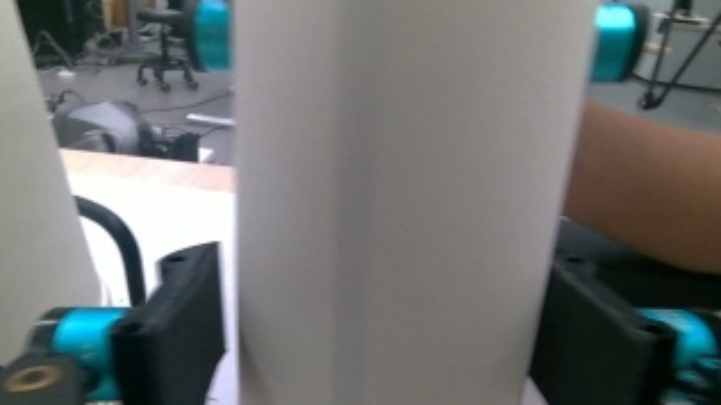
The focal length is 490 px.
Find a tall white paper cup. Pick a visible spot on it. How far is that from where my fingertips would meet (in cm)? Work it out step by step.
Where the fingertips would meet: pixel (370, 299), depth ~ 11.2 cm
Tall white paper cup: pixel (399, 228), depth ~ 7.7 cm
Forward = object depth - fingertip depth = 7.7 - 11.2 = -3.5 cm
Right of the fingertips ~ 0.1 cm
Down from the fingertips ~ -1.3 cm
Straight-line distance = sqrt(forward**2 + right**2 + down**2) = sqrt((-3.5)**2 + 0.1**2 + (-1.3)**2) = 3.7 cm
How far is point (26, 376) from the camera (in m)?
0.066
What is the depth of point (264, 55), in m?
0.079
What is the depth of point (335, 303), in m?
0.083
